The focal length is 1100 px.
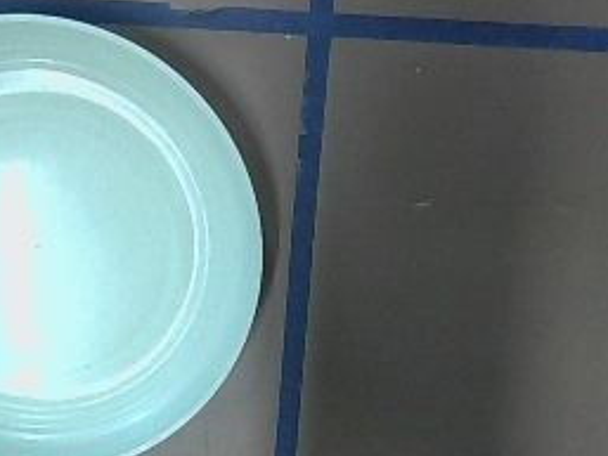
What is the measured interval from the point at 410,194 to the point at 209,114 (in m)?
0.096

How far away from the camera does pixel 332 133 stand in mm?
491

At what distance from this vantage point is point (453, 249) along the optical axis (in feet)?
1.639

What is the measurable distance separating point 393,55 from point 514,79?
53 mm

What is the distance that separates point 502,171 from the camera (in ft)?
1.631

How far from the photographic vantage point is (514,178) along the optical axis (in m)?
0.498

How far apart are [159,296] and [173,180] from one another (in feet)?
0.172

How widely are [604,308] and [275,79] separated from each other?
17.9 centimetres

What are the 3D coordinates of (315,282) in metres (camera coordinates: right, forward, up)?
(0.005, 0.497, -0.025)

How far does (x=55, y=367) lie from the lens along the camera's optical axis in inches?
19.33

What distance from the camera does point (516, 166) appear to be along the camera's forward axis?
497 mm

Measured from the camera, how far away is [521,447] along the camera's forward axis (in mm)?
509

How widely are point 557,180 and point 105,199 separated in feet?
0.655

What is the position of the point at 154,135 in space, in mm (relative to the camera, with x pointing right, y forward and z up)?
(-65, 483, 40)

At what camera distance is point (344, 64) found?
48.8cm

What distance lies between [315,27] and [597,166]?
0.138 m

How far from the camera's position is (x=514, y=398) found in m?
0.507

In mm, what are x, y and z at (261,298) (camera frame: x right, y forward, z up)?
(-19, 496, -32)
